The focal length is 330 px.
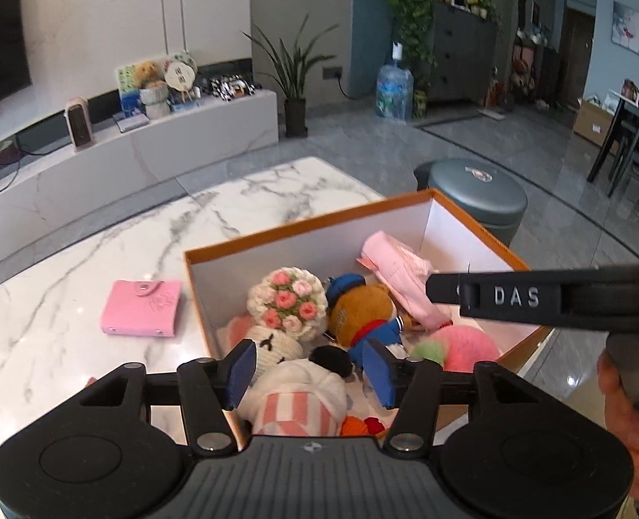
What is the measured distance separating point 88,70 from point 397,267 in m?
1.712

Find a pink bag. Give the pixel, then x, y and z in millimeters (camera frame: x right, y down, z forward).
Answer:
(402,278), at (86, 19, 332)

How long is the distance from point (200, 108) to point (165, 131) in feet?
0.698

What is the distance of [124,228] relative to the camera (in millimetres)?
515

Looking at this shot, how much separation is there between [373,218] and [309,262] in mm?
87

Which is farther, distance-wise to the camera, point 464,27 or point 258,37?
point 464,27

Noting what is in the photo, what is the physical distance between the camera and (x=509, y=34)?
3.008m

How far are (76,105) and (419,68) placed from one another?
229.2 cm

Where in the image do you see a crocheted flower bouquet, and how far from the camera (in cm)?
(286, 303), 29.1 cm

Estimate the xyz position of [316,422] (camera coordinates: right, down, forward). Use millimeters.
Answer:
(-2, 104, 192)

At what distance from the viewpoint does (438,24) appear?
1914 millimetres

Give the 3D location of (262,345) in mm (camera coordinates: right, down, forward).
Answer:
(-52, 77, 287)

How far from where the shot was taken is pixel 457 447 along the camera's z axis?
54 mm

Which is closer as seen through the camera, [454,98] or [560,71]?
[454,98]

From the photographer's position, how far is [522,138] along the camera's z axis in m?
2.304

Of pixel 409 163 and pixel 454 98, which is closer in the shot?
pixel 409 163

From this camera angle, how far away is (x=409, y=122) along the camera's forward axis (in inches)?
87.36

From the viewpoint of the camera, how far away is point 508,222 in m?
0.624

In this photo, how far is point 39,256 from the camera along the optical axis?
1.073 m

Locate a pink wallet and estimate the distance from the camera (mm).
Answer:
[143, 308], 358 mm

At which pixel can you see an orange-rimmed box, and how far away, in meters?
(292, 228), 0.324 meters

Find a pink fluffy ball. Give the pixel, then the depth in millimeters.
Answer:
(464,345), 268 millimeters
